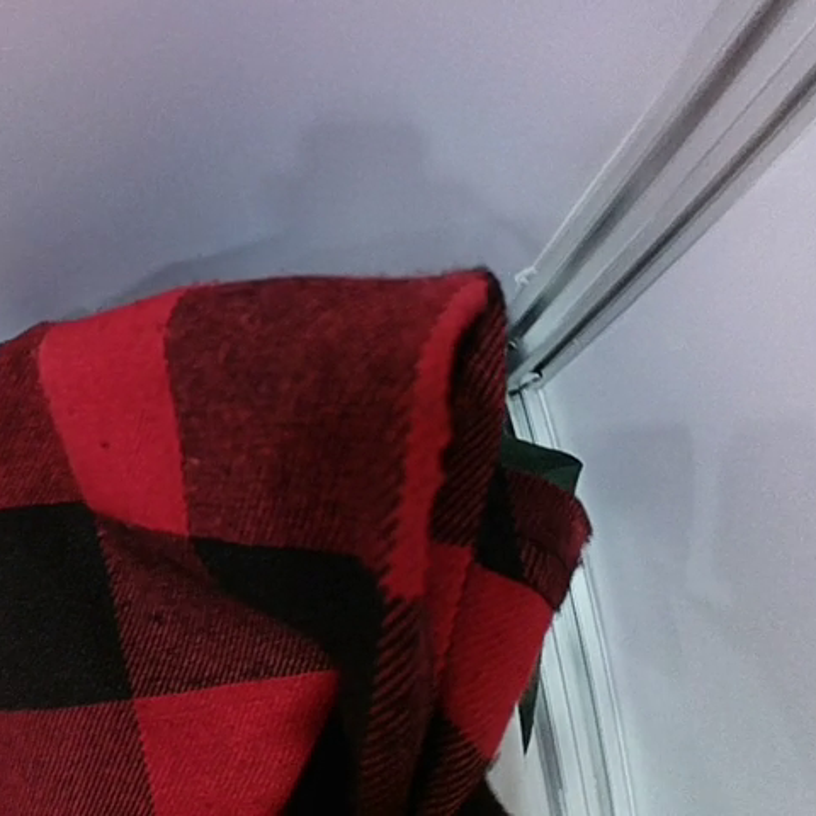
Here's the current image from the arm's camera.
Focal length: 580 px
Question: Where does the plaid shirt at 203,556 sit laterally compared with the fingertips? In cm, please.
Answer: Close to 2.7 centimetres to the left.

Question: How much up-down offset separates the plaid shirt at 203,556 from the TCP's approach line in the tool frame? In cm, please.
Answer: 3.3 centimetres up relative to the gripper axis.

